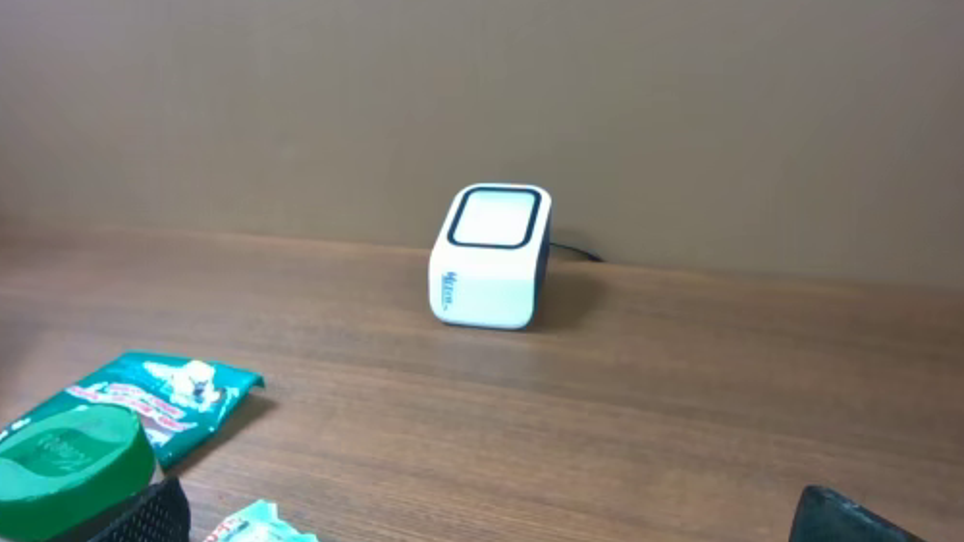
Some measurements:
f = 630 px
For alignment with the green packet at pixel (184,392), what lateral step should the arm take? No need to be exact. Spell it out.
eight inches left
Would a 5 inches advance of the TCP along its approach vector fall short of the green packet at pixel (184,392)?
yes
